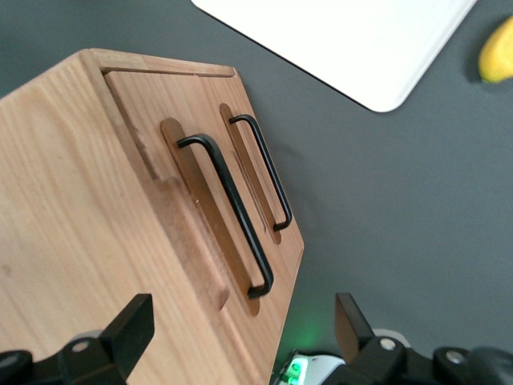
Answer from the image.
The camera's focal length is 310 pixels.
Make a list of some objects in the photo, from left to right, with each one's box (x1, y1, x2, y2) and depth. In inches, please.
1. wooden cabinet: [0, 50, 303, 384], 8.9 in
2. white tray: [192, 0, 477, 112], 17.6 in

